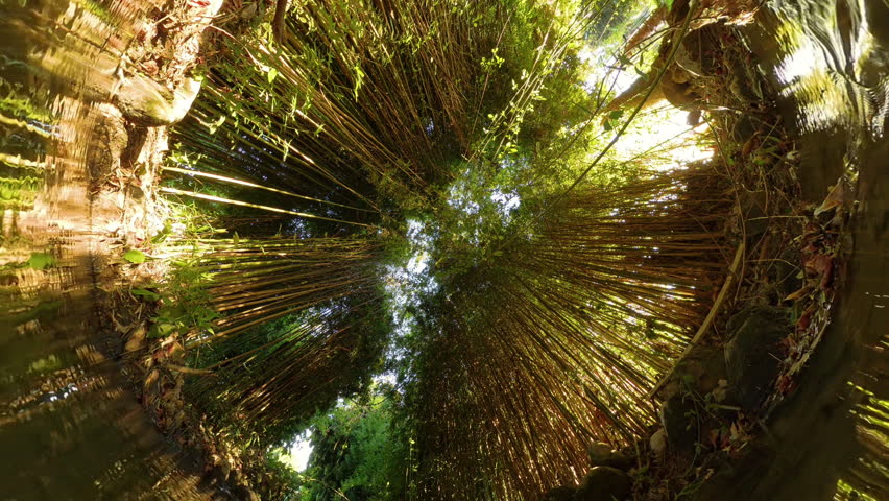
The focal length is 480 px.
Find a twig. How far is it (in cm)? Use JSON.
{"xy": [710, 315], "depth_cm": 240.1}
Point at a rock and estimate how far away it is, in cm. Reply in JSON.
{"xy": [754, 353], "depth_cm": 195.0}
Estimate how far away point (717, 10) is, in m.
2.15
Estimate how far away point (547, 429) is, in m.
3.30
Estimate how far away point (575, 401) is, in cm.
318.7
